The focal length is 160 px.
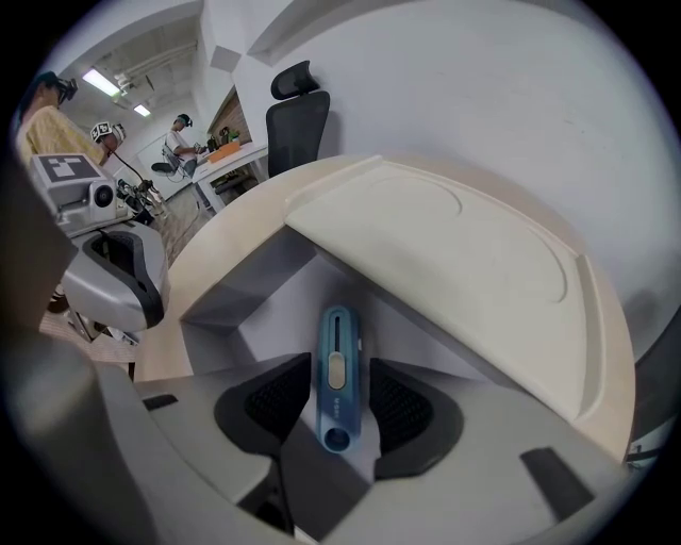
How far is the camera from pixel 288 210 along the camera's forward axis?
0.12 meters

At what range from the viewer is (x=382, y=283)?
0.08m

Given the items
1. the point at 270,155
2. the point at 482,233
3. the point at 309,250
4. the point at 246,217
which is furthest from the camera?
the point at 270,155

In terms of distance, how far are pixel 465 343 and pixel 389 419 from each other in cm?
5.7

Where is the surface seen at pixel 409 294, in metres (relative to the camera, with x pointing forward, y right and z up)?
(0.077, 0.034, -0.010)

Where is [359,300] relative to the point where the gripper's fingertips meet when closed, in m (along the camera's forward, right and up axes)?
(0.037, 0.023, 0.029)

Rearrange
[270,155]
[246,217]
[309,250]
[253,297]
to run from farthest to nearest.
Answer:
[270,155], [246,217], [309,250], [253,297]

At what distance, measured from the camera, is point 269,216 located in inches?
10.57

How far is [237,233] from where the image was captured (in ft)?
0.82

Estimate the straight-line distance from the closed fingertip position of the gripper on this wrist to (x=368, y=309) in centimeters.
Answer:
4.9

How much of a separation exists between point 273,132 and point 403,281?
119.3cm

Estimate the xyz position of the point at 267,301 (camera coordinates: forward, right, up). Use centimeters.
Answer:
(15.4, -7.5, -2.9)

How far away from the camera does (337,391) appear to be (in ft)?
0.28

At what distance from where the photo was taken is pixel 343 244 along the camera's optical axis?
0.328 ft

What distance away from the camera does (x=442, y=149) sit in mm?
434

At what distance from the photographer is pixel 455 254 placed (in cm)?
8.6

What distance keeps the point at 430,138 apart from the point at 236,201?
0.67 m

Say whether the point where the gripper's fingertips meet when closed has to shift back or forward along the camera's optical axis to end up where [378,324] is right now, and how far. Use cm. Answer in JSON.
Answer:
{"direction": "forward", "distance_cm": 2.3}

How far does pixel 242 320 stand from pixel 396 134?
796 mm

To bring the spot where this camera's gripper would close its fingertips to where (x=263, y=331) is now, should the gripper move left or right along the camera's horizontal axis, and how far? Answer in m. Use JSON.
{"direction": "left", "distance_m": 0.065}

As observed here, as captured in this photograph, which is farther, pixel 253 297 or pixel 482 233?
pixel 253 297

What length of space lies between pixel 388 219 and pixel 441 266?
0.161 feet

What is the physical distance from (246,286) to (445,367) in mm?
178

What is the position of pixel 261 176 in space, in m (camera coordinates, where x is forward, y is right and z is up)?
(1.601, -0.940, 1.149)

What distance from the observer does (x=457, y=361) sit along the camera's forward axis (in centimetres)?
10.0

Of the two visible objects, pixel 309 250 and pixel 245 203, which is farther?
pixel 245 203

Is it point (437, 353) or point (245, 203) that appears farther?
point (245, 203)
